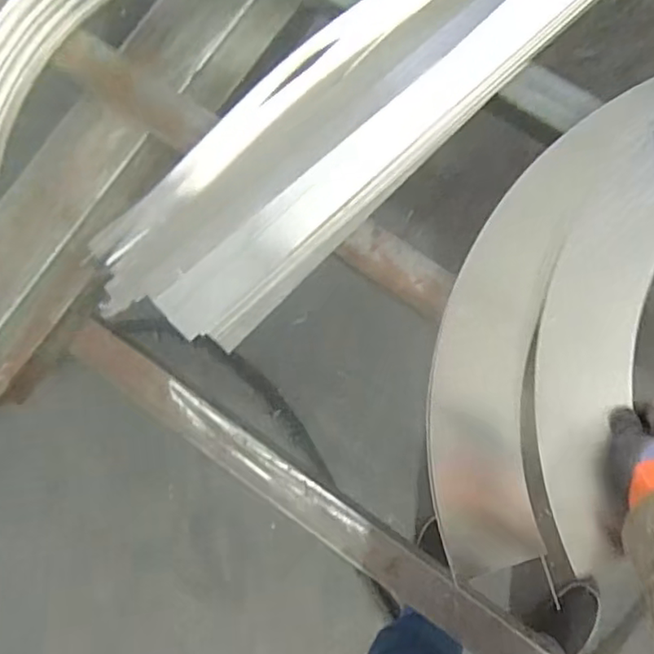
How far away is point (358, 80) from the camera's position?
79.9 cm

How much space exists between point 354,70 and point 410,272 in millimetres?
273

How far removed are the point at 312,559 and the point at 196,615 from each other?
277 millimetres

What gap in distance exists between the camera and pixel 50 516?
4.886 feet

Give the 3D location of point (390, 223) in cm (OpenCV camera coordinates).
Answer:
(15.4, -23.3, 140.6)

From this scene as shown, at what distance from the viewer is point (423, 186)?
1.389m

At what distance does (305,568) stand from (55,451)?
65.1 cm

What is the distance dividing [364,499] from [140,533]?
0.500 m

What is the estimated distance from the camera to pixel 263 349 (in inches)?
55.68

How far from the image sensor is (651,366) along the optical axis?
4.138 ft

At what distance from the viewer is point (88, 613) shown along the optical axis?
4.586 feet

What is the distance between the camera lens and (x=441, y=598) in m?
0.779

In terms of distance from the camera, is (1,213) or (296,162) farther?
(1,213)

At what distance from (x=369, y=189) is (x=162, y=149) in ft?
1.076

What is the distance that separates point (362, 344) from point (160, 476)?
525 mm

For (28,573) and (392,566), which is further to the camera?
(28,573)

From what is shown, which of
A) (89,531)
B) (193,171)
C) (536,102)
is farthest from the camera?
(89,531)

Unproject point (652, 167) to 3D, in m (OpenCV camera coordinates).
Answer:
(0.362, -0.176, 0.645)

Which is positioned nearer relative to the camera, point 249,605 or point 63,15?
point 63,15

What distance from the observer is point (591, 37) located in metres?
1.419

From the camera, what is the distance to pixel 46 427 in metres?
1.508

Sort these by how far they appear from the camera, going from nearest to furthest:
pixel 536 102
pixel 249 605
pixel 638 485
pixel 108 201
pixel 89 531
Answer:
1. pixel 638 485
2. pixel 536 102
3. pixel 108 201
4. pixel 249 605
5. pixel 89 531

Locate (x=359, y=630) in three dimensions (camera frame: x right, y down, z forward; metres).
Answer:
(0.073, 0.639, 1.247)
